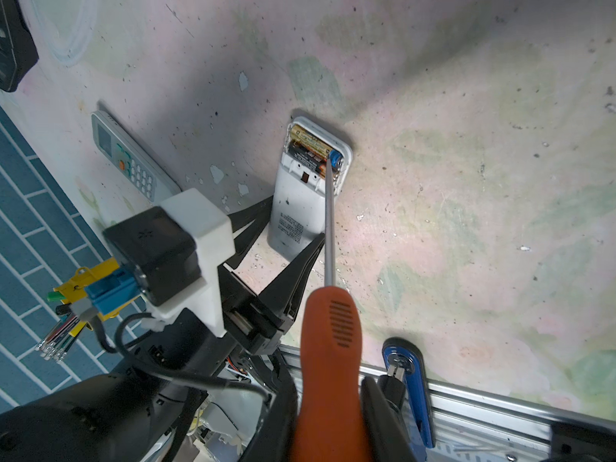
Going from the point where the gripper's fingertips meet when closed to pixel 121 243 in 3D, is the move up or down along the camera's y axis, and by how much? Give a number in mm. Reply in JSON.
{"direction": "up", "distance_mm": 49}

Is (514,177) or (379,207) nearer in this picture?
(514,177)

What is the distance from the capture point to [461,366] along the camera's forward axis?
23.2 centimetres

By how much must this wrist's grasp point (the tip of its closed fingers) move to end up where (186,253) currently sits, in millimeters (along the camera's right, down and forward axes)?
(-60, -44, 31)

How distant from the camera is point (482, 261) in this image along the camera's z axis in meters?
0.18

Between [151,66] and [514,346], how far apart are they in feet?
1.30

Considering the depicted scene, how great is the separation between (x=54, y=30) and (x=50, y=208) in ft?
1.39

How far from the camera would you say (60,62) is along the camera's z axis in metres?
0.34

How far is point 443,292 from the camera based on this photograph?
206 mm

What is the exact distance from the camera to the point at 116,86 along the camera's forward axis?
0.31 meters

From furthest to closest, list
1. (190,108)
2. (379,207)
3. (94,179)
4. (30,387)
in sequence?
(30,387) → (94,179) → (190,108) → (379,207)

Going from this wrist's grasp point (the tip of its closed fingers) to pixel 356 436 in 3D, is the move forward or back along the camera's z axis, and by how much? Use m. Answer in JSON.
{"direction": "back", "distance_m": 0.027}

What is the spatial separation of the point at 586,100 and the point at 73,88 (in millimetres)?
500

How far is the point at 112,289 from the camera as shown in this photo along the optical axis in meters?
0.12

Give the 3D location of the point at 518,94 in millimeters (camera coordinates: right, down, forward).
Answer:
(109, -66, 130)

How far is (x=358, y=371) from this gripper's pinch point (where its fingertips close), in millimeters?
23

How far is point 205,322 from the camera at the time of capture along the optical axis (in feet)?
0.57

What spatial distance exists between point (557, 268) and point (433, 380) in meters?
0.17

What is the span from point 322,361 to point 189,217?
0.303ft

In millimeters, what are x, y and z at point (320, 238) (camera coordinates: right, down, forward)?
(12, 7, 221)

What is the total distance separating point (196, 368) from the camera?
188mm

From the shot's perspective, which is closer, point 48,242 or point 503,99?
point 503,99

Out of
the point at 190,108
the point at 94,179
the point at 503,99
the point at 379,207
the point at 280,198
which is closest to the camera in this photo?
the point at 503,99

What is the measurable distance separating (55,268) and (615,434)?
892mm

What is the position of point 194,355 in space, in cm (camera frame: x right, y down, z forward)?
(-7.9, 8.3, 18.6)

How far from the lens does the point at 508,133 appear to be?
0.14m

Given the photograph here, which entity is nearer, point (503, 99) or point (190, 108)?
point (503, 99)
